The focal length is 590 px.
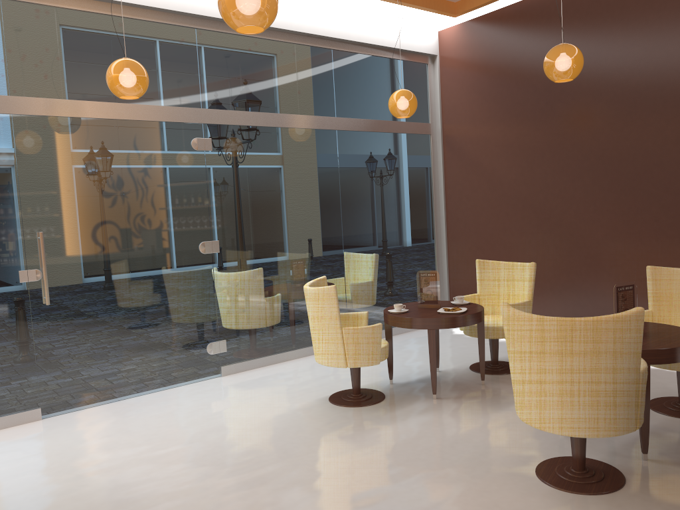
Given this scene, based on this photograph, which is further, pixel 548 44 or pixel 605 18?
pixel 548 44

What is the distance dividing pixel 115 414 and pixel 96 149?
7.43 ft

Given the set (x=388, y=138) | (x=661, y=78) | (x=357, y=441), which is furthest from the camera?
(x=388, y=138)

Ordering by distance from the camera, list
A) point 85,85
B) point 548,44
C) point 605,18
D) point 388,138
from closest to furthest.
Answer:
point 85,85 → point 605,18 → point 548,44 → point 388,138

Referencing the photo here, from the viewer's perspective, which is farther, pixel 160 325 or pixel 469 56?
pixel 469 56

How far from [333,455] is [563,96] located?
453 cm

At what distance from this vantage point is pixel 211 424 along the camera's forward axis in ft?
14.9

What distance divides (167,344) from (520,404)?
3.46m

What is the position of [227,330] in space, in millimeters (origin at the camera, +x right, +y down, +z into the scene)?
(-1130, 757, 5912)

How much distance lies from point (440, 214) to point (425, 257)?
615 millimetres

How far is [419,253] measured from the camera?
7565 mm

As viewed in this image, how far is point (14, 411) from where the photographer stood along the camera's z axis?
15.6ft

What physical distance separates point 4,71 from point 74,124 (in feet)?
2.05

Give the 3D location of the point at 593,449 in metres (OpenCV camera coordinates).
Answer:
(1.59, 1.22, 3.71)

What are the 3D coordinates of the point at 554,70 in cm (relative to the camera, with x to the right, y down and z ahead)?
(165, -142, 453)

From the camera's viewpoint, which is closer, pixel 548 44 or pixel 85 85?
pixel 85 85

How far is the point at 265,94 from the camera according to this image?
20.1 feet

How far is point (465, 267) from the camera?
7553mm

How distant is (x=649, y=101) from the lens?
18.0 ft

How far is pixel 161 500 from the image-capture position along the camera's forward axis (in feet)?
11.0

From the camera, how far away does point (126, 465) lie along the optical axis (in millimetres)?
3860

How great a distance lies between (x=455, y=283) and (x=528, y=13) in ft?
10.9

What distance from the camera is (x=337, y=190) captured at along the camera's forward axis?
6.72 metres
